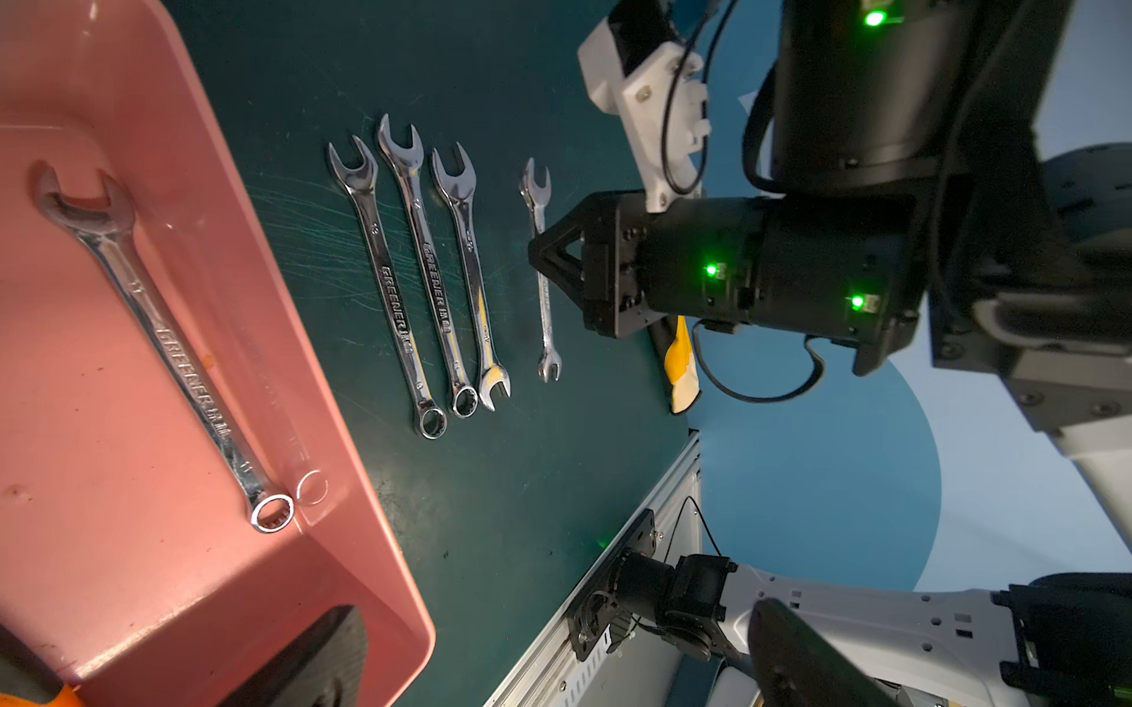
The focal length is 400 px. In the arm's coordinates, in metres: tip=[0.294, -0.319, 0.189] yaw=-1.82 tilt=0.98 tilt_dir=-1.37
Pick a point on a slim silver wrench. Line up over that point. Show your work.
Slim silver wrench: at (536, 195)
Spot straight below the gripper: (361, 490)
Gap right in the image ≈ 0.185 m
Gap up in the image ≈ 0.156 m
Image right, in the arm's axes = (cos(yaw), sin(yaw)) = (cos(-1.82), sin(-1.82)) = (-0.247, -0.969)
Image up, in the arm's axes = (-sin(yaw), cos(yaw)) = (0.969, -0.247)
Move = gap right × image right + gap up × image up = 0.185 × (-0.247, -0.969) + 0.156 × (0.969, -0.247) = (0.105, -0.218) m
Target = tip + move = (0.294, -0.319) + (0.105, -0.218) = (0.399, -0.537) m
Distance to move = √(0.105² + (-0.218)²) = 0.242 m
Lined up before the move (within 0.02 m)? 0.242 ≥ 0.02, so no
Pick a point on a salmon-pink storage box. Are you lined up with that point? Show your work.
Salmon-pink storage box: at (155, 600)
Spot straight below the gripper: (361, 490)
Gap right in the image ≈ -0.050 m
Gap up in the image ≈ -0.046 m
Image right, in the arm's axes = (cos(yaw), sin(yaw)) = (cos(-1.82), sin(-1.82)) = (-0.247, -0.969)
Image up, in the arm's axes = (-sin(yaw), cos(yaw)) = (0.969, -0.247)
Move = gap right × image right + gap up × image up = -0.050 × (-0.247, -0.969) + (-0.046) × (0.969, -0.247) = (-0.032, 0.060) m
Target = tip + move = (0.294, -0.319) + (-0.032, 0.060) = (0.262, -0.259) m
Distance to move = √((-0.032)² + 0.060²) = 0.068 m
Lined up (within 0.02 m)? 0.068 ≥ 0.02, so no
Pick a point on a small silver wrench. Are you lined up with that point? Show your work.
Small silver wrench: at (407, 158)
Spot straight below the gripper: (361, 490)
Gap right in the image ≈ 0.069 m
Gap up in the image ≈ 0.151 m
Image right, in the arm's axes = (cos(yaw), sin(yaw)) = (cos(-1.82), sin(-1.82)) = (-0.247, -0.969)
Image up, in the arm's axes = (-sin(yaw), cos(yaw)) = (0.969, -0.247)
Move = gap right × image right + gap up × image up = 0.069 × (-0.247, -0.969) + 0.151 × (0.969, -0.247) = (0.129, -0.104) m
Target = tip + move = (0.294, -0.319) + (0.129, -0.104) = (0.423, -0.423) m
Distance to move = √(0.129² + (-0.104)²) = 0.166 m
Lined up (within 0.02 m)? 0.166 ≥ 0.02, so no
